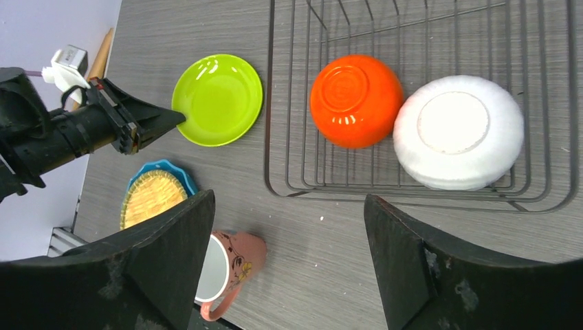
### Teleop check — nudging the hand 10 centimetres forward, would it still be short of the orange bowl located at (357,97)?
yep

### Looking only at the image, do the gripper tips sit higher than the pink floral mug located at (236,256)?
yep

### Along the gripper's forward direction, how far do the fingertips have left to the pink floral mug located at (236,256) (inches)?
~2 inches

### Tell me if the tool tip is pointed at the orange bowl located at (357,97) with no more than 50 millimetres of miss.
nope

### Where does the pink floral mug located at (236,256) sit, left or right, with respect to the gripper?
left

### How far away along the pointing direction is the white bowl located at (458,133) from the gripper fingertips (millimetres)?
~98 millimetres

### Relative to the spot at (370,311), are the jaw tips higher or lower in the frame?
higher

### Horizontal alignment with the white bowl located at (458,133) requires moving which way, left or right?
right

